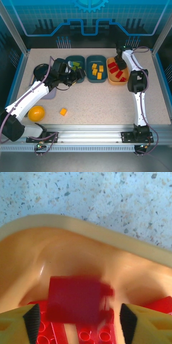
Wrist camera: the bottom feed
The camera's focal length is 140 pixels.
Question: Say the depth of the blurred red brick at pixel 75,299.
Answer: The camera is separated from the blurred red brick at pixel 75,299 by 10.5 centimeters.

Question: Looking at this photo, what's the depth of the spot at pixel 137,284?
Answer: Seen from the camera, the spot at pixel 137,284 lies at a depth of 11.8 centimeters.

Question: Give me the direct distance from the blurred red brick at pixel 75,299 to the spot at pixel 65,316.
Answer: The blurred red brick at pixel 75,299 and the spot at pixel 65,316 are 1.6 centimeters apart.

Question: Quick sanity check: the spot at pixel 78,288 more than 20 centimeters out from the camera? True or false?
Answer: false

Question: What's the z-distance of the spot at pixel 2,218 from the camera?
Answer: The spot at pixel 2,218 appears at a camera distance of 13.3 centimeters.

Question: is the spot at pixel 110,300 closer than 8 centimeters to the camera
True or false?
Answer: false

